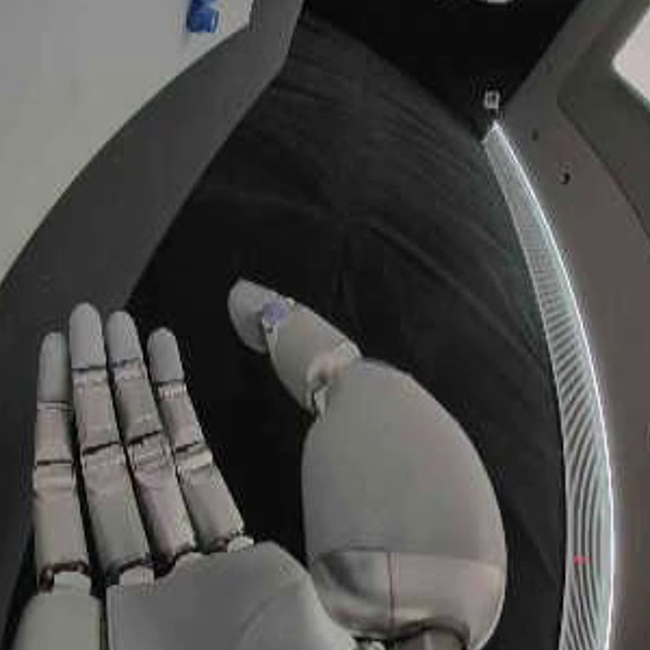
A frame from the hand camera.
> Which is nearest the camera out of the spot at pixel (419, 209) and the spot at pixel (131, 70)?
Options: the spot at pixel (131, 70) | the spot at pixel (419, 209)
the spot at pixel (131, 70)
> Could you estimate how far the spot at pixel (453, 228) is from the camera?
Options: 15.0cm | 33.0cm | 158.2cm | 72.2cm
158.2cm
> Estimate depth: the spot at pixel (20, 157).
Options: 11.5cm | 7.9cm
7.9cm
> How far back from the lens is the spot at pixel (98, 250)?
Options: 18.4cm | 7.3cm | 11.6cm | 29.2cm
18.4cm
> Need depth of the spot at pixel (302, 96) from the camera.
Options: 29.8cm | 127.7cm | 78.6cm | 48.4cm
127.7cm
> How far away does the spot at pixel (113, 170) sit from the point where this was shot?
Options: 32.1cm | 17.1cm
17.1cm
